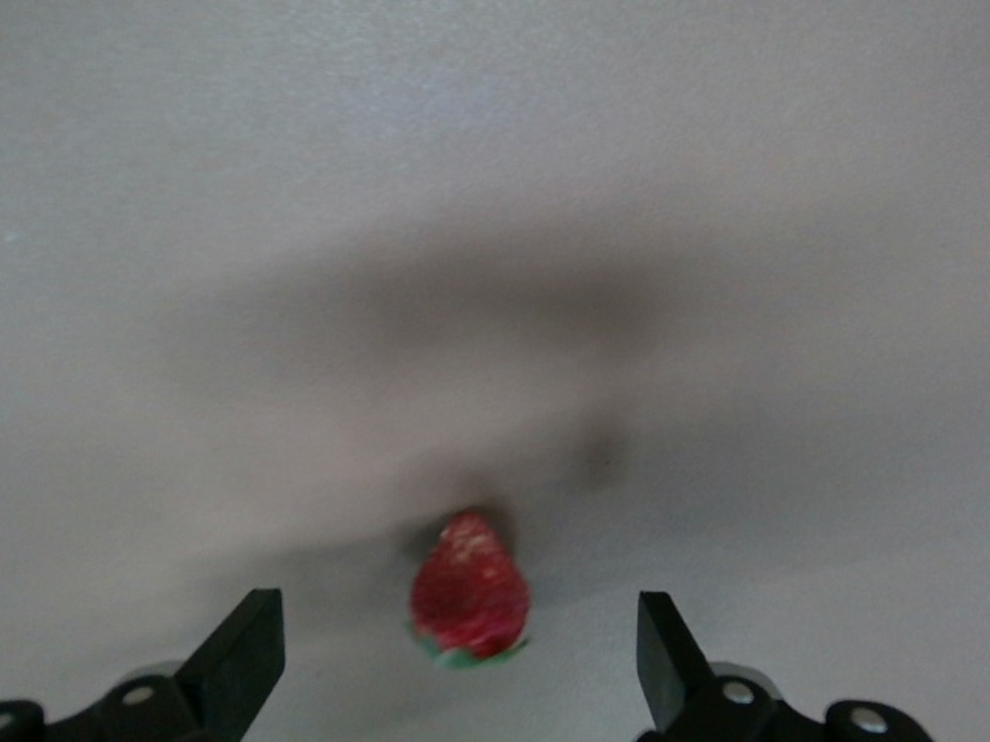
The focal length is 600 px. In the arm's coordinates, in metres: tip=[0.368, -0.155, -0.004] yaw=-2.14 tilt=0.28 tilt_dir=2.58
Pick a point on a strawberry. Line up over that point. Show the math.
Strawberry: pixel (469, 602)
Where the gripper would land: (462, 604)
Error right in the picture ≈ 0.003 m
Error up in the picture ≈ 0.015 m
Picture right, in the arm's axes = (cos(yaw), sin(yaw)) = (cos(-2.14), sin(-2.14)) = (-0.539, -0.842)
Picture up, in the arm's axes = (-sin(yaw), cos(yaw)) = (0.842, -0.539)
Move = error right × picture right + error up × picture up = 0.003 × (-0.539, -0.842) + 0.015 × (0.842, -0.539) = (0.011, -0.011) m
New position = tip + move = (0.368, -0.155) + (0.011, -0.011) = (0.379, -0.166) m
Length of the move = √(0.011² + (-0.011)²) = 0.016 m
Lined up to begin with (within 0.02 m)? 0.016 < 0.02, so yes
